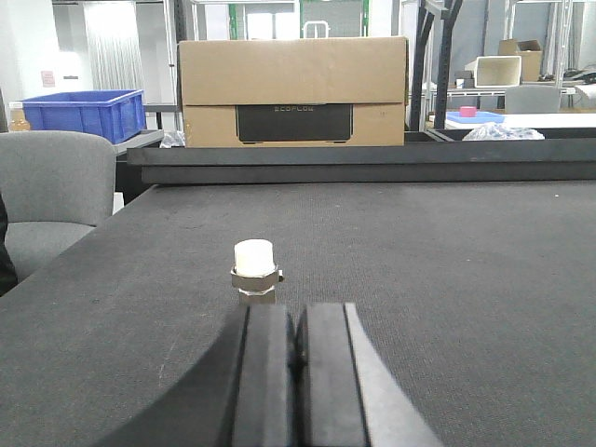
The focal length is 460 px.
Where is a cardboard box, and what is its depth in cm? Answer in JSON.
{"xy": [293, 90], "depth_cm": 89.3}
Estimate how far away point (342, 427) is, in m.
0.069
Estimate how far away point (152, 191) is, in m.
0.932
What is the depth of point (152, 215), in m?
0.784
